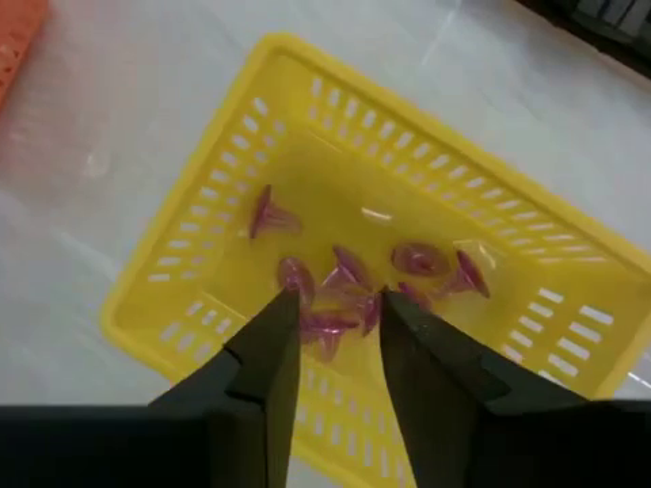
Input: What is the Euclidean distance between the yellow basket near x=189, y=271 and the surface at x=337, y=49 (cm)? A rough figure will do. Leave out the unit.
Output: 11
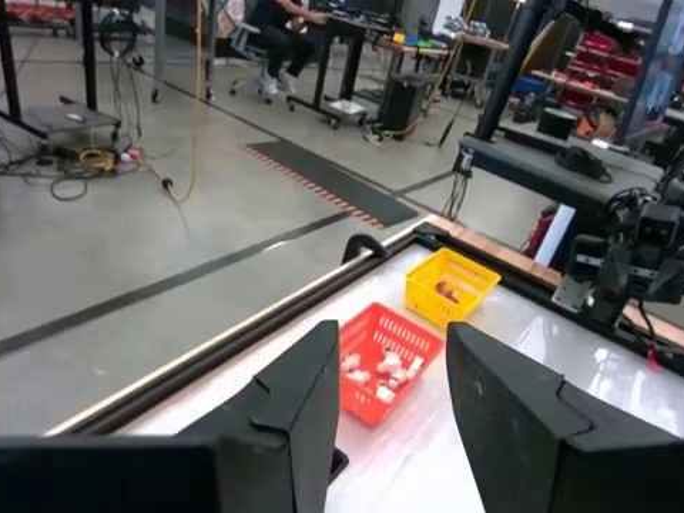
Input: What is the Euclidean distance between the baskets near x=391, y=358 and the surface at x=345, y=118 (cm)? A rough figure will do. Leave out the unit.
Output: 431
